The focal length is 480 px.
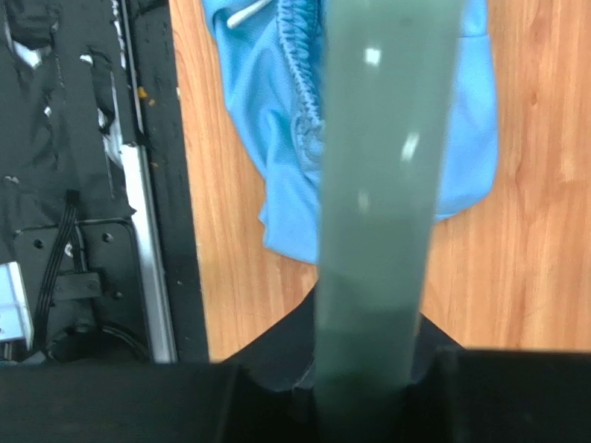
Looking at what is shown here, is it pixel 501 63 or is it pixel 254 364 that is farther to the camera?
pixel 501 63

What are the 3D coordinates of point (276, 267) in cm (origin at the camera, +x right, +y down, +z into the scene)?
(-1.2, 3.4, 35.8)

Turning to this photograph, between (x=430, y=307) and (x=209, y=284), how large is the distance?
17.3cm

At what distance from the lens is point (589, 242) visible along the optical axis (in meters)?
0.382

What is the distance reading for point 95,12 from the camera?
0.311m

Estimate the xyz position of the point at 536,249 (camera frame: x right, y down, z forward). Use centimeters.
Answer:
(20.0, 2.4, 37.7)

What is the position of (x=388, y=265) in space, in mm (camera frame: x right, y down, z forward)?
(12, 6, 61)

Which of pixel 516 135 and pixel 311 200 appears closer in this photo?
pixel 311 200

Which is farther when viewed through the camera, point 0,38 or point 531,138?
point 531,138

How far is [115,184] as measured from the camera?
333mm

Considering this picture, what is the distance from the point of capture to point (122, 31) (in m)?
0.317

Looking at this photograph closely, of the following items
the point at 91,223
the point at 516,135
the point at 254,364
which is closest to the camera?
the point at 254,364

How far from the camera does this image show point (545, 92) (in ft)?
1.150

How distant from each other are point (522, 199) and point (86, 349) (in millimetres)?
329

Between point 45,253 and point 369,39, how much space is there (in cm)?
33.1

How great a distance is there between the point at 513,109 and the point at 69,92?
1.013 ft

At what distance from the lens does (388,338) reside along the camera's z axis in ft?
0.212

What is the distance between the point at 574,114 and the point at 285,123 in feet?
0.757

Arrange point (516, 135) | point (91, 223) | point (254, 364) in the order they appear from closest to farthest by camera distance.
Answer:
1. point (254, 364)
2. point (91, 223)
3. point (516, 135)

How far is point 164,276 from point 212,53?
0.158m

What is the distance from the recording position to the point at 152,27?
32.9cm

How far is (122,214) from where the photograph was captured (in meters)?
0.337

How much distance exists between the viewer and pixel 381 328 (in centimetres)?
6.4
